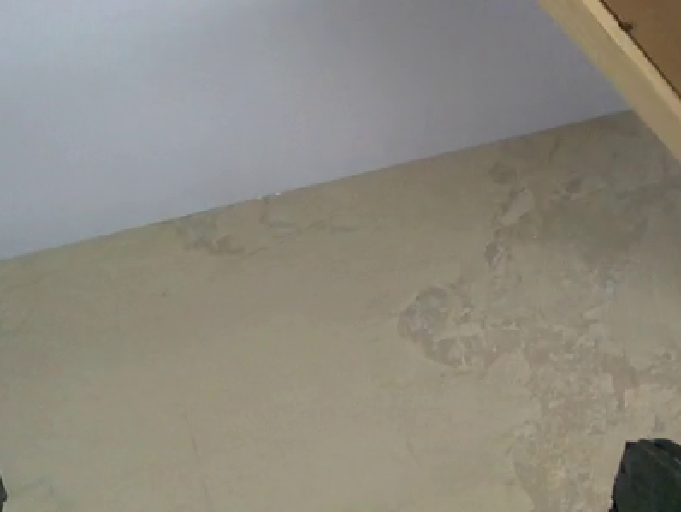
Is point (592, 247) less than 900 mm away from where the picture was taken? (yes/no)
Yes
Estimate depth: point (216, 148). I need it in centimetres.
57 cm
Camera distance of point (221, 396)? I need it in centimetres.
51 cm
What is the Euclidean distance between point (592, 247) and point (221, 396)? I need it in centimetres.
34 cm
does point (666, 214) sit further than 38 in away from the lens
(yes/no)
No
